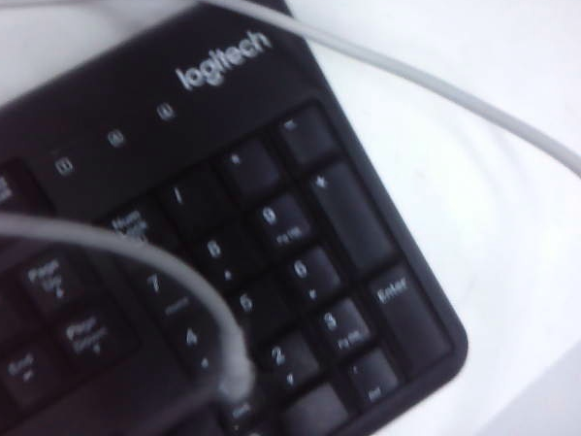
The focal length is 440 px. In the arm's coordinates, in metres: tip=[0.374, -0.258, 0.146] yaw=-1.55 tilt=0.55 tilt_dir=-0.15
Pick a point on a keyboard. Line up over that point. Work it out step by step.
Keyboard: pixel (203, 142)
Where the gripper would land: (234, 337)
Gap right in the image: about -0.011 m
Gap up in the image: about 0.057 m
Image right, in the arm's axes = (cos(yaw), sin(yaw)) = (cos(-1.55), sin(-1.55)) = (0.021, -1.000)
Image up, in the arm's axes = (-sin(yaw), cos(yaw)) = (1.000, 0.021)
Move = gap right * image right + gap up * image up = -0.011 * (0.021, -1.000) + 0.057 * (1.000, 0.021) = (0.057, 0.012) m
Target = tip + move = (0.374, -0.258) + (0.057, 0.012) = (0.431, -0.246) m
Distance to move = sqrt(0.057^2 + 0.012^2) = 0.058 m
Lined up before moving (within 0.02 m)? 0.058 >= 0.02, so no
